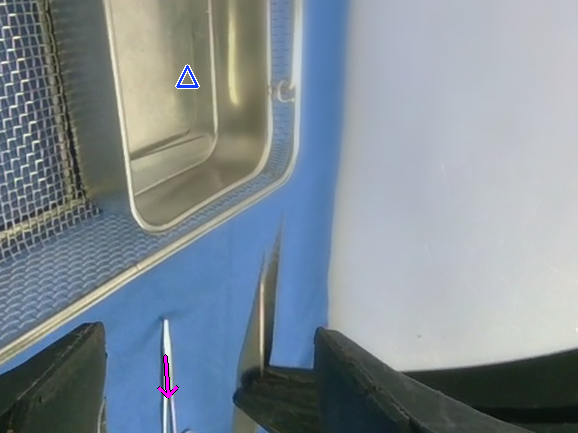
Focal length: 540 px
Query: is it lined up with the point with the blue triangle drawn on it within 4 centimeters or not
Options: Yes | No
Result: No
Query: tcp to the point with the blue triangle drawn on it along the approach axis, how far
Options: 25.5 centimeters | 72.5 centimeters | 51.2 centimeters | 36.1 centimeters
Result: 25.5 centimeters
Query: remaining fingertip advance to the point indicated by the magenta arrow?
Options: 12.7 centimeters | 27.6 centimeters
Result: 12.7 centimeters
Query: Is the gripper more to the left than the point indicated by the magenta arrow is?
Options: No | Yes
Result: No
